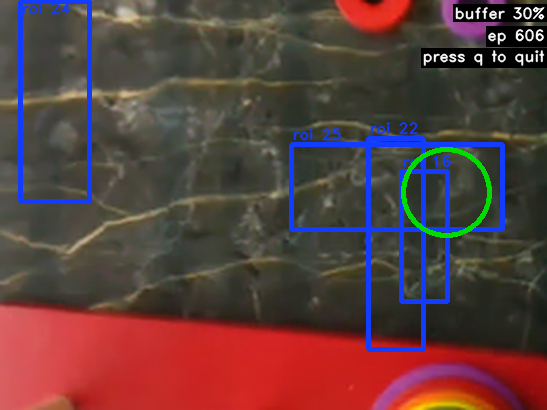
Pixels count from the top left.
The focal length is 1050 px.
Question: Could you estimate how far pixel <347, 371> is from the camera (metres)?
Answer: 0.319

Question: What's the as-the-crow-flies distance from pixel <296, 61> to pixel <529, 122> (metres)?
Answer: 0.075

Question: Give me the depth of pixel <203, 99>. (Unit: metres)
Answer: 0.337

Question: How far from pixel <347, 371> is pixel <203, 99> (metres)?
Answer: 0.096

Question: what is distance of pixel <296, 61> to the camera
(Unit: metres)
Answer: 0.331

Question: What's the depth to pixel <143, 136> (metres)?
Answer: 0.341

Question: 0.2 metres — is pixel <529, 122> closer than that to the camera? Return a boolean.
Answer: False

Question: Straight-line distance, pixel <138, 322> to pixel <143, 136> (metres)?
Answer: 0.058

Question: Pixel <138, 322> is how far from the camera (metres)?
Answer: 0.333

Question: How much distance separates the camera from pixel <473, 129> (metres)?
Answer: 0.320

